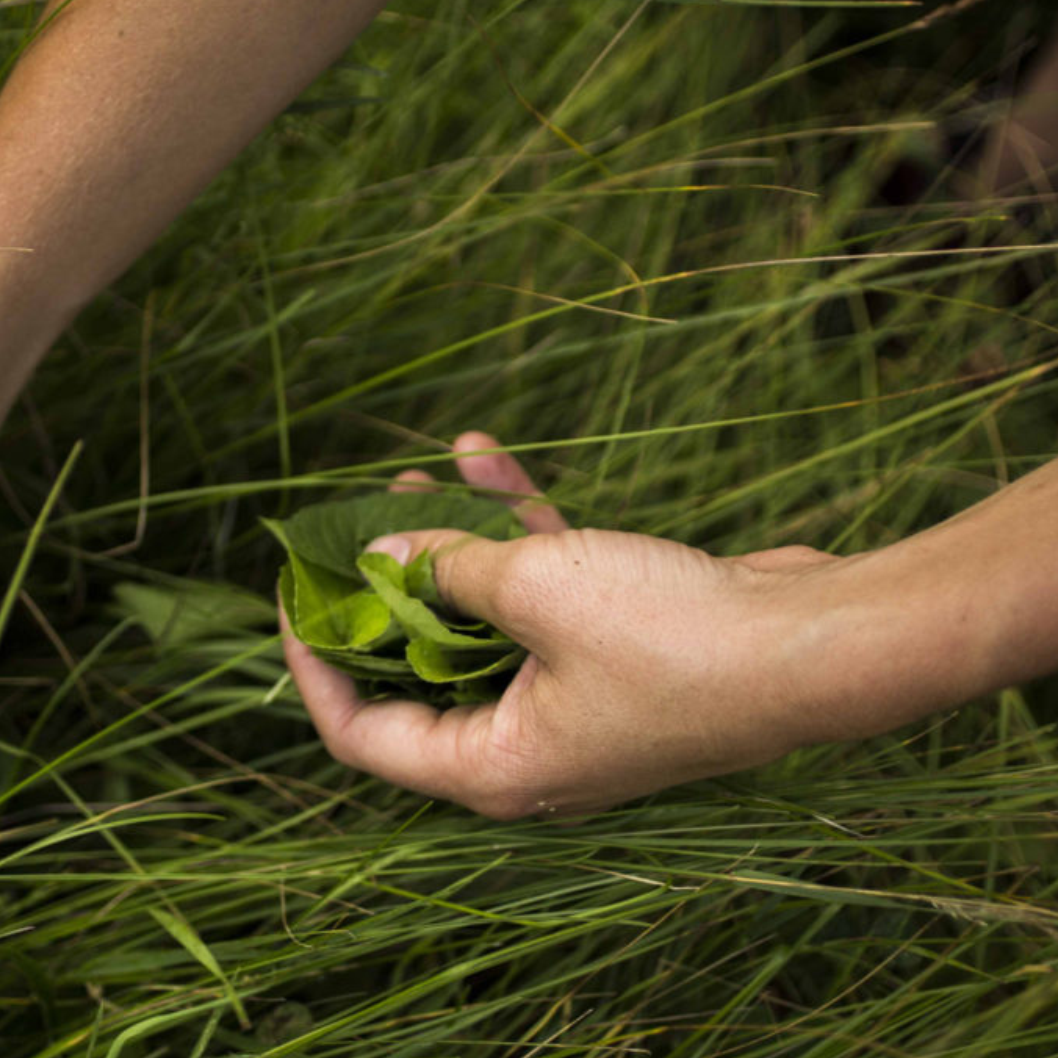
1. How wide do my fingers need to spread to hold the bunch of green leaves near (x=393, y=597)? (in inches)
The bunch of green leaves near (x=393, y=597) measures 3 in across.
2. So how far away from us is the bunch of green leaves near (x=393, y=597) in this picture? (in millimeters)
From the viewpoint of this photo, the bunch of green leaves near (x=393, y=597) is 413 mm away.
